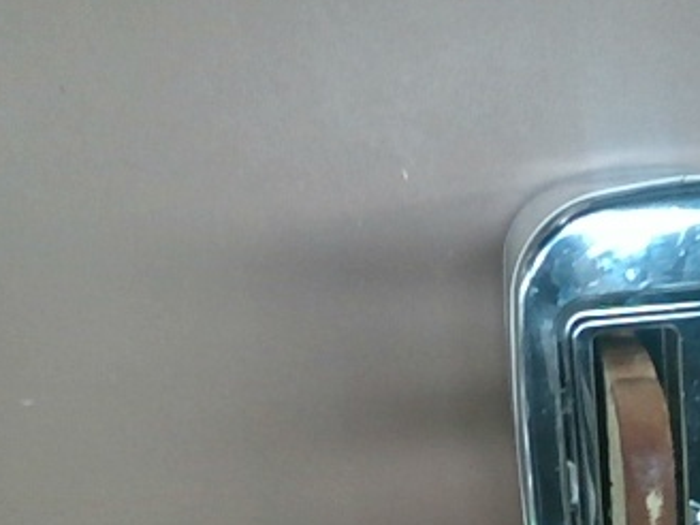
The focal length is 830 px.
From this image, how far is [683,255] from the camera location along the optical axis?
320 mm

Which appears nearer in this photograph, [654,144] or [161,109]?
[654,144]

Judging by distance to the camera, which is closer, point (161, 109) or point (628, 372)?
point (628, 372)

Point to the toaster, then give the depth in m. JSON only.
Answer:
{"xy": [692, 453], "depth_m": 0.332}

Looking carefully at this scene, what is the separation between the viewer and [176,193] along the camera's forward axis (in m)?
0.542

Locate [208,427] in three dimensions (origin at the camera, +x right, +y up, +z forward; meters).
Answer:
(-0.093, -0.110, 0.558)

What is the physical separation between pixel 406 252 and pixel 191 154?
0.478ft

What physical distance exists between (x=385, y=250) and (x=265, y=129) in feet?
0.339

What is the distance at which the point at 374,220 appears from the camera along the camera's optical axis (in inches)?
20.66

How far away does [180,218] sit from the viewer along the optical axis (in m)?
0.544

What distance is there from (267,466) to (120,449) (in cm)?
9.9

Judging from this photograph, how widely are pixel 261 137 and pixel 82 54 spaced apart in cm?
11.8

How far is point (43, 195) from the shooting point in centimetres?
55.6

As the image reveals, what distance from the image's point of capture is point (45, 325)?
567 mm

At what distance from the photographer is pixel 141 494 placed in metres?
0.571

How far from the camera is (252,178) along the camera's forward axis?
534mm

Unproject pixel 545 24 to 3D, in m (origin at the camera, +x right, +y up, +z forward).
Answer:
(0.117, 0.141, 0.495)

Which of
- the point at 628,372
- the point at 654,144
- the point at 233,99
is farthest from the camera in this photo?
the point at 233,99
